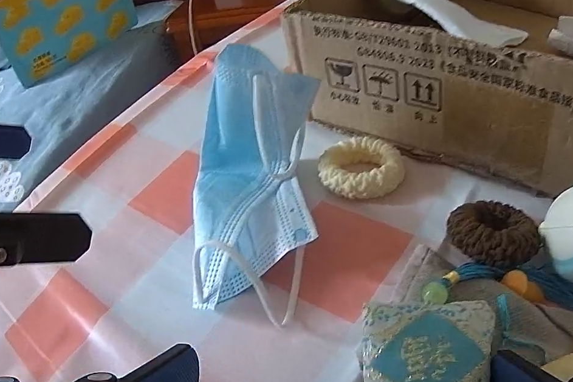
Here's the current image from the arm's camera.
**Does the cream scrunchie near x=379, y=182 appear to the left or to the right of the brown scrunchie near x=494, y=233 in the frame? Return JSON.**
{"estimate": "left"}

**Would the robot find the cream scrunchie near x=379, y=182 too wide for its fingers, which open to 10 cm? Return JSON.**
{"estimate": false}

